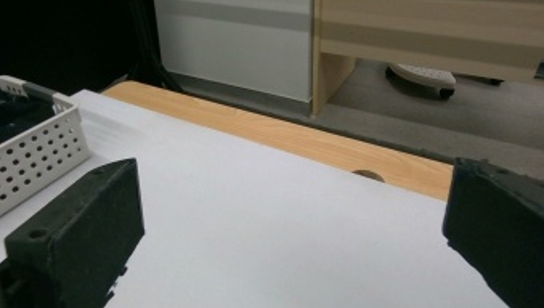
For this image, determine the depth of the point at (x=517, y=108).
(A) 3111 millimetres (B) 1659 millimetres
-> (B) 1659 millimetres
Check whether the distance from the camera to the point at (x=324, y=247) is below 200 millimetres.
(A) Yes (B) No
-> (B) No
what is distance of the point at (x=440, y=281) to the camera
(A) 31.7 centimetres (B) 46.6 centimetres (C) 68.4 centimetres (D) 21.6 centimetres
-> (A) 31.7 centimetres
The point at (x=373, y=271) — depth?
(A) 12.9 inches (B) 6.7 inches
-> (A) 12.9 inches
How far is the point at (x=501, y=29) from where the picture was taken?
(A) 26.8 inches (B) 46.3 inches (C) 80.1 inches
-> (B) 46.3 inches
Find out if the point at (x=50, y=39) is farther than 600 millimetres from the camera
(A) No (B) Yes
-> (B) Yes
